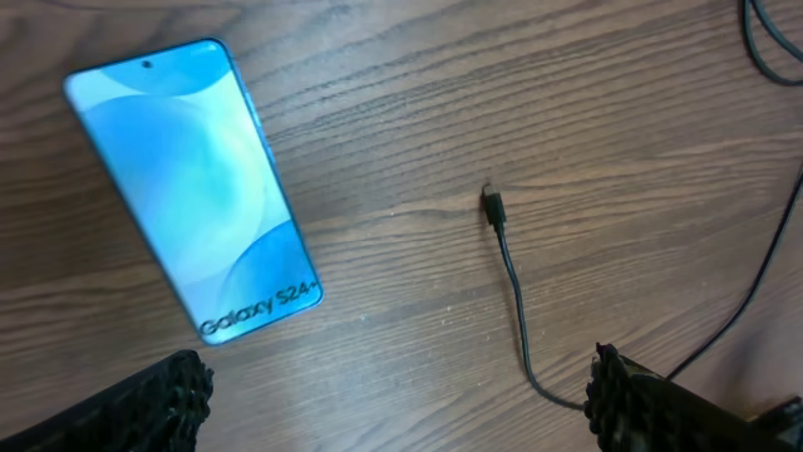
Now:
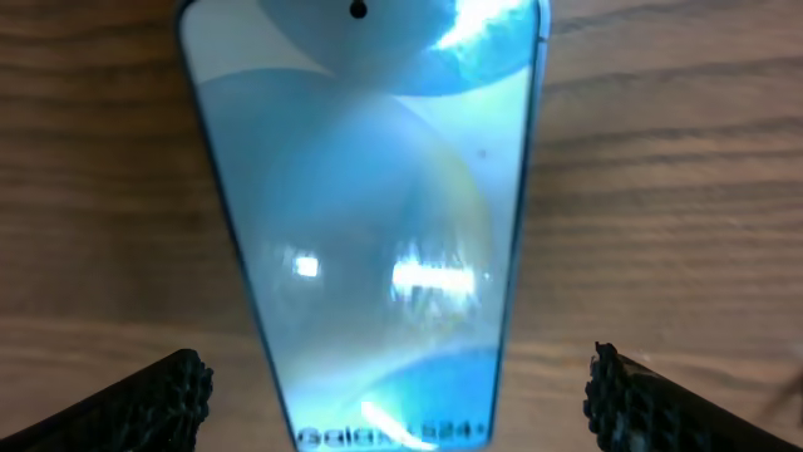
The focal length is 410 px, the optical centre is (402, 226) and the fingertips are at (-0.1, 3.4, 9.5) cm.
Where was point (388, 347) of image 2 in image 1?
[231, 241]
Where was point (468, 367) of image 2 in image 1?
[281, 238]
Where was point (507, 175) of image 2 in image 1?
[246, 118]
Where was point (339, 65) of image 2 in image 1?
[148, 89]
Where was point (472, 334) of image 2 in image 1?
[273, 216]
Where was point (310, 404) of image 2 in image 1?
[201, 302]
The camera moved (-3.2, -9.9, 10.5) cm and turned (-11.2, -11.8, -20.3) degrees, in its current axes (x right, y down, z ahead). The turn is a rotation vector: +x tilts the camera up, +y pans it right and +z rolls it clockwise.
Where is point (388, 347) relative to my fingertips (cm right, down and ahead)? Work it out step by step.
In image 1: (231, 241)
Lens distortion: small
Corrected for the turn = (231, 241) rotated by (11.2, 11.8, 20.3) degrees = (338, 119)
Disparity in y = 119 - 347 = -228 px
Pixels from centre = 119 - 226 = -107 px
Depth = (focal length * move down - pixels from centre * move ahead) / disparity = (410 * (-9.9) - (-107) * 10.5) / (-228) = (-4059 - (-1123.5)) / (-228) = -2935.5 / (-228) = 12.9 cm
Right of the camera = (x - centre x) * depth / focal length = (388 - 402) * 12.9 / 410 = -0.4 cm
Down from the camera = (y - centre y) * depth / focal length = (347 - 226) * 12.9 / 410 = 3.8 cm
Offset = (right, down, depth) - fingertips = (-0.4, 3.8, 12.9) - (-0.1, 3.4, 9.5) = (-0.3, 0.4, 3.4) cm
Would closing now pinch that exact spot? no
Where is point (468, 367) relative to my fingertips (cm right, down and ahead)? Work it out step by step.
In image 1: (281, 238)
Lens distortion: small
Corrected for the turn = (281, 238) rotated by (11.2, 11.8, 20.3) degrees = (383, 132)
Disparity in y = 132 - 367 = -235 px
Pixels from centre = 132 - 226 = -94 px
Depth = (focal length * move down - pixels from centre * move ahead) / disparity = (410 * (-9.9) - (-94) * 10.5) / (-235) = (-4059 - (-987)) / (-235) = -3072 / (-235) = 13.1 cm
Right of the camera = (x - centre x) * depth / focal length = (468 - 402) * 13.1 / 410 = 2.1 cm
Down from the camera = (y - centre y) * depth / focal length = (367 - 226) * 13.1 / 410 = 4.5 cm
Offset = (right, down, depth) - fingertips = (2.1, 4.5, 13.1) - (-0.1, 3.4, 9.5) = (2.2, 1.1, 3.6) cm
Would closing now pinch that exact spot? no
